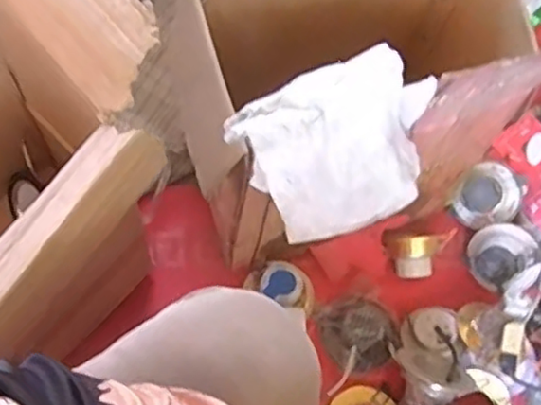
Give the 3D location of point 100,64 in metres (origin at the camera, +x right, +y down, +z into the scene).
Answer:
(-0.139, -0.112, 0.536)

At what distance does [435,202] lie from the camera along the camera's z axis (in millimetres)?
886

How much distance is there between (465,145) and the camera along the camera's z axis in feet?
2.428

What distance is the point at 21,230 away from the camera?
49.9 cm

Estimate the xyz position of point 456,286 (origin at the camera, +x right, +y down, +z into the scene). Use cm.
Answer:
(26.7, 12.2, 95.4)

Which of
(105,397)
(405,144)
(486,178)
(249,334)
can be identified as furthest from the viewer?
(486,178)

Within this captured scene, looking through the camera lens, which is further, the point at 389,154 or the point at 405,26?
the point at 405,26

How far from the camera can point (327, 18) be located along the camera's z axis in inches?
32.52

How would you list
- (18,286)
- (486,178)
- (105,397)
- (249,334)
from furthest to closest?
1. (486,178)
2. (18,286)
3. (249,334)
4. (105,397)

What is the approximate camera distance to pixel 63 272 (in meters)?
0.511

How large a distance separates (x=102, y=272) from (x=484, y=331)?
1.611ft

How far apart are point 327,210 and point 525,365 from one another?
0.502 m

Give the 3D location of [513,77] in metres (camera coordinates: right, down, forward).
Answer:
(0.209, -0.107, 0.587)

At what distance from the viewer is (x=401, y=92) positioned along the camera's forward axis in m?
0.509

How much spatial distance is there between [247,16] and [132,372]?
1.605 ft

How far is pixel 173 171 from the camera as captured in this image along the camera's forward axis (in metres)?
0.961

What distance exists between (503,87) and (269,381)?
36.5 cm

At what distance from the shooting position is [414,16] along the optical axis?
2.834 ft

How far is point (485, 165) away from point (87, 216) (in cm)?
65.1

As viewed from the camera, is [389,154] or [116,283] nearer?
[389,154]

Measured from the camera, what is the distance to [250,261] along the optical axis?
90.1cm

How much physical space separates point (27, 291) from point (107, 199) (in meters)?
0.096

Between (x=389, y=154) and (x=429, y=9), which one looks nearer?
(x=389, y=154)
